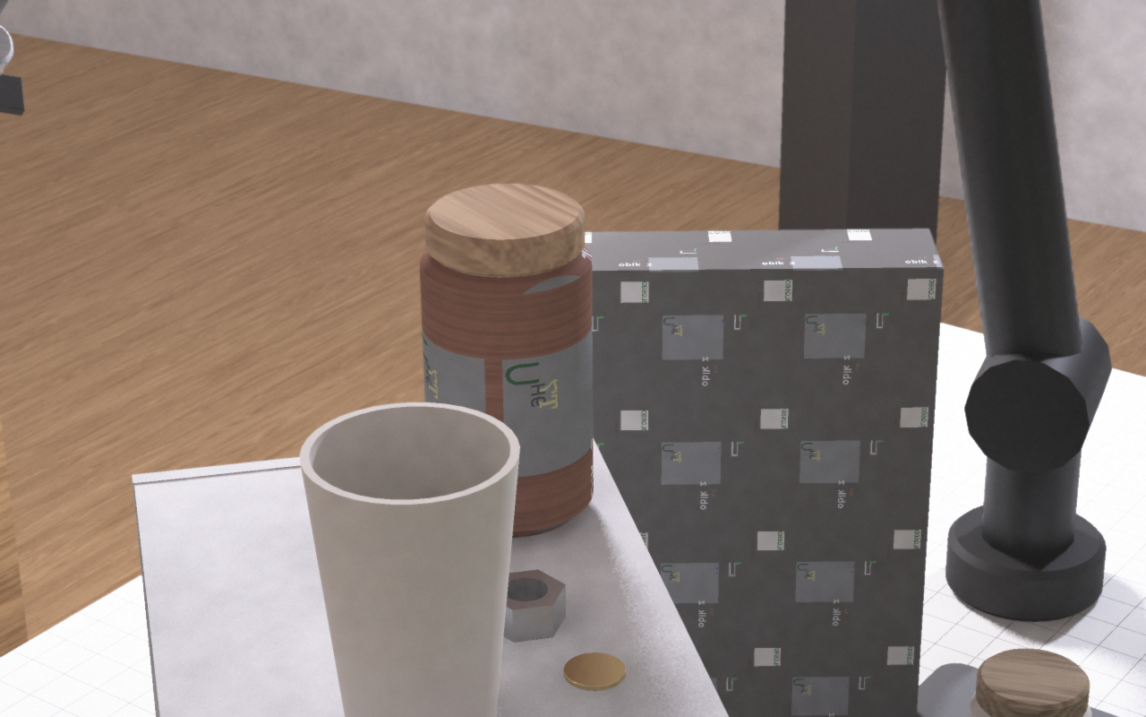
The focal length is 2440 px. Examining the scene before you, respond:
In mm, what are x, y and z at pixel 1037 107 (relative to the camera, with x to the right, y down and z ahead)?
(260, -141, 1367)

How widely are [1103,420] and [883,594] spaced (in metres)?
0.47

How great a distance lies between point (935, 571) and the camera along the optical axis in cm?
152.7

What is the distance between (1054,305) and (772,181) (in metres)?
3.03

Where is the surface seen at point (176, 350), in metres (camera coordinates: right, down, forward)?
(-0.616, -0.012, 3.798)

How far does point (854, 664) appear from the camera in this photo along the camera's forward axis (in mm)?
1321

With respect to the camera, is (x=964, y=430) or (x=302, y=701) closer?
(x=302, y=701)

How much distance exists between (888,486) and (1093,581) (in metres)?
0.26

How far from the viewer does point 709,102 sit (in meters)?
4.50

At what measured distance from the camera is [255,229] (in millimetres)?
4241

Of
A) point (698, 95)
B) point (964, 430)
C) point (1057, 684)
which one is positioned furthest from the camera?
point (698, 95)

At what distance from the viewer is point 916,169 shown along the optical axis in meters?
3.53

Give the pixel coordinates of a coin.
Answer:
[594, 671]

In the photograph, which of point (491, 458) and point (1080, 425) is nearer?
point (491, 458)

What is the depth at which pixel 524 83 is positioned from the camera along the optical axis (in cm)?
468.3

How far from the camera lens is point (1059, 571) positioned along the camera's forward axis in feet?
4.78

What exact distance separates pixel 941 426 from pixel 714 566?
17.91 inches

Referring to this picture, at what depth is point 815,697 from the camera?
1331 mm

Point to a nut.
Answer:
(534, 606)
